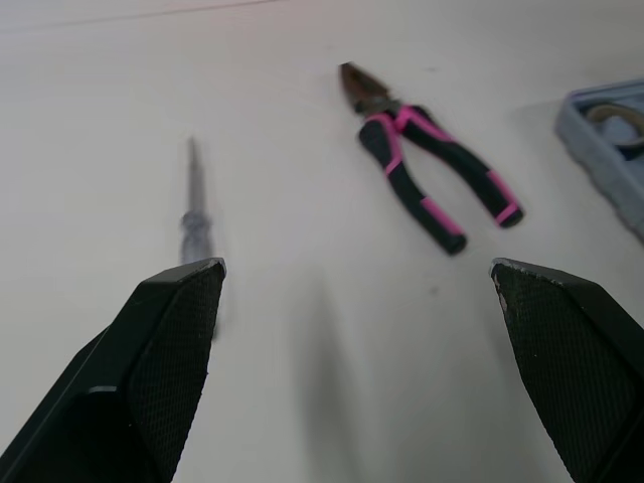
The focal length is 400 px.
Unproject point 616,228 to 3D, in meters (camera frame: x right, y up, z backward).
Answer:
(0.162, 0.007, -0.214)

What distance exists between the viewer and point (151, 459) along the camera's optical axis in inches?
2.45

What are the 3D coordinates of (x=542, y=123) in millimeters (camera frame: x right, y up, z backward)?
(148, 79, -262)

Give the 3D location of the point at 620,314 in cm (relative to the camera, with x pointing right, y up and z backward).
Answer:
(5.1, -1.3, -6.7)

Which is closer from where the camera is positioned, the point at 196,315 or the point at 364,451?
the point at 196,315

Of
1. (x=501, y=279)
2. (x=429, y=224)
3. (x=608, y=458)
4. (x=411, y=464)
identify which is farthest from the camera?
(x=429, y=224)

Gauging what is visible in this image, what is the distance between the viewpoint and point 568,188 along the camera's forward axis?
23.1 centimetres

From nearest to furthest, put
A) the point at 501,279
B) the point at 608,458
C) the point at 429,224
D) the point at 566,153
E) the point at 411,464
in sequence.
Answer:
the point at 608,458 → the point at 501,279 → the point at 411,464 → the point at 429,224 → the point at 566,153

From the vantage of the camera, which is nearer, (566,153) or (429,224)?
(429,224)

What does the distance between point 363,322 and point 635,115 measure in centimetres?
21.7

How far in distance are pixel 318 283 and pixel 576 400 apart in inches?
5.49

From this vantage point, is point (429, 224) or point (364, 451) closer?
point (364, 451)

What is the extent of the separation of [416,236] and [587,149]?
11.8 cm

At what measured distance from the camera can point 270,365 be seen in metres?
0.177

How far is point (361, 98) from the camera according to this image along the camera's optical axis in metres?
0.255

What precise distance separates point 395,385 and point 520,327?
95 millimetres

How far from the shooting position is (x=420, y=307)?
0.191 meters

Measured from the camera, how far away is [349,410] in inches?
6.59

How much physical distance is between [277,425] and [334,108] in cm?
20.6

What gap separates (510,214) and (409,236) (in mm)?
55

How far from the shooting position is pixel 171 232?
0.217 meters

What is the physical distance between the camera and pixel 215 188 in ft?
0.769

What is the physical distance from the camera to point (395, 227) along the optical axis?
0.716ft
